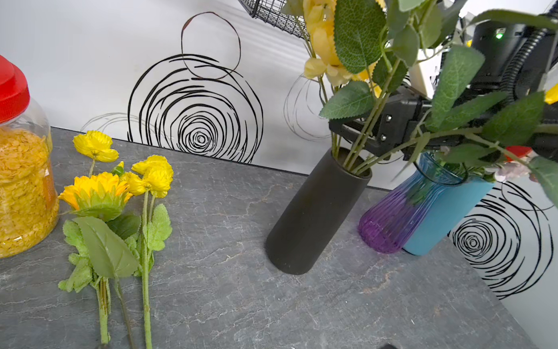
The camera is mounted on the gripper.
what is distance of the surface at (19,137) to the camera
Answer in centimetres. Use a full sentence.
The surface at (19,137) has a depth from the camera of 25.5 centimetres.
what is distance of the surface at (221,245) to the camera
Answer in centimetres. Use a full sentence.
The surface at (221,245) has a depth from the camera of 45.9 centimetres.
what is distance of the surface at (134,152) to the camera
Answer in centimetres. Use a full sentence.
The surface at (134,152) has a depth from the camera of 53.6 centimetres.
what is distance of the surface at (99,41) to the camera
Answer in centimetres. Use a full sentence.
The surface at (99,41) has a depth from the camera of 47.8 centimetres.
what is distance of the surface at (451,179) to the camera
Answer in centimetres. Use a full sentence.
The surface at (451,179) has a depth from the camera of 54.6 centimetres.
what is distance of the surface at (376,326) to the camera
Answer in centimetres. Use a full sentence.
The surface at (376,326) has a depth from the camera of 47.8 centimetres.
